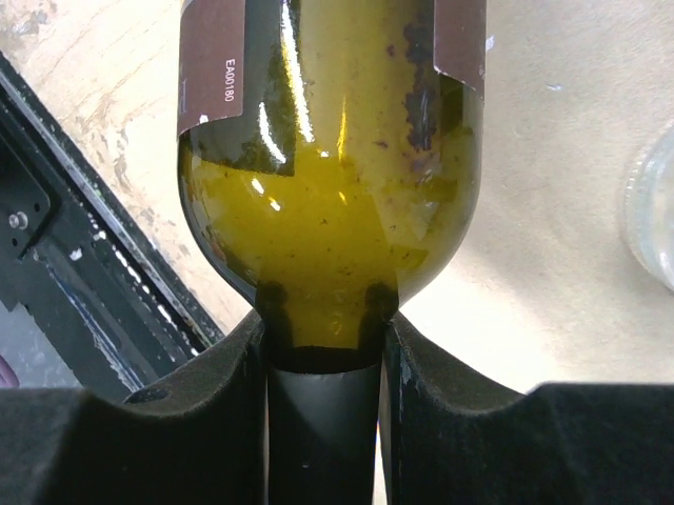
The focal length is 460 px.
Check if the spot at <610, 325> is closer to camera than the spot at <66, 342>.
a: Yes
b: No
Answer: a
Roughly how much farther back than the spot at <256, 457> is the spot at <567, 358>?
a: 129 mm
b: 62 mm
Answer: a
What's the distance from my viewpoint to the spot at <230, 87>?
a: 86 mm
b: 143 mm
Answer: a
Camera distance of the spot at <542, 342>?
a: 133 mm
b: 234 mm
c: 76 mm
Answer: b
